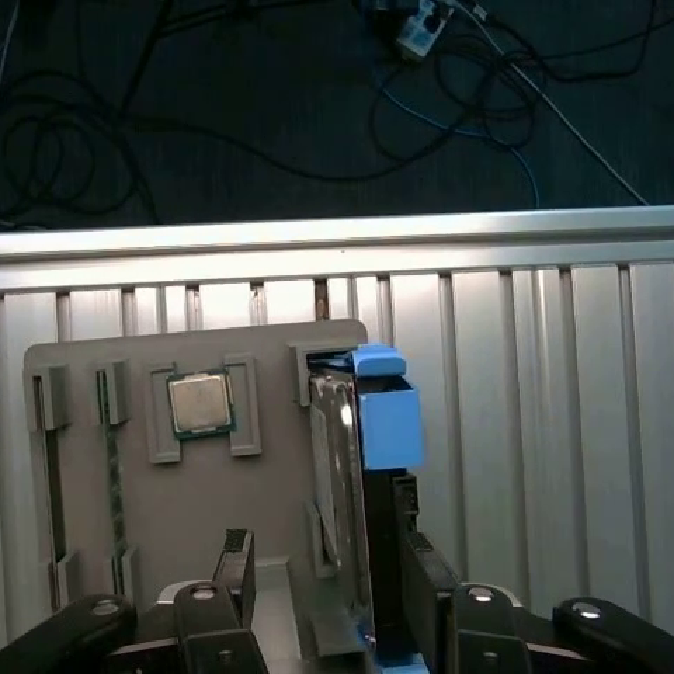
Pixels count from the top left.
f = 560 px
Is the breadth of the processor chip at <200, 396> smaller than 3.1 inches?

yep

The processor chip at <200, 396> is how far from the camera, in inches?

12.7 inches

